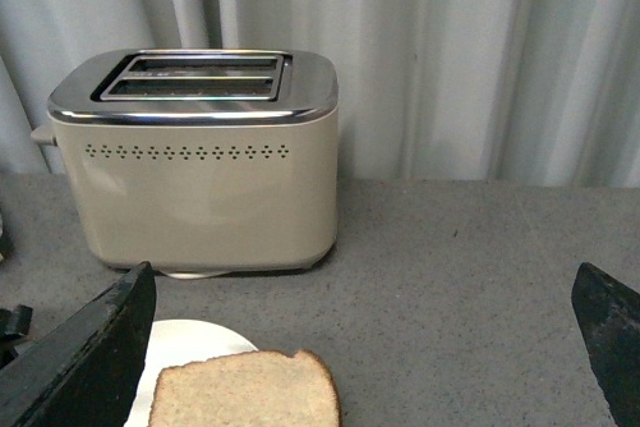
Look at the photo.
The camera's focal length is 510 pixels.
- If each object's y is its pixel distance from the top edge of the image, which is nearer zero, the bread at <251, 405> or the toaster at <199, 152>?
a: the bread b: the toaster
- b
- Which side of the toaster at <199, 152> do I put my fingers on to slide it closer to the gripper, left or right, in the camera view?
a: left b: right
- a
- From the middle of the image, which direction, right or left, should a sideways sweep go so that it meets the toaster at <199, 152> on its way to the border?
a: right b: left
- b
- Someone sharing the camera's viewpoint is told to glance toward the plate at <179, 341>. With 12 o'clock straight ahead, should they glance nearer 3 o'clock or 9 o'clock?
a: 3 o'clock b: 9 o'clock
- b
- Hooking the plate at <179, 341> and towing it rightward across the picture would take it which way, toward the centre or away from the centre?
a: toward the centre b: away from the centre
- a
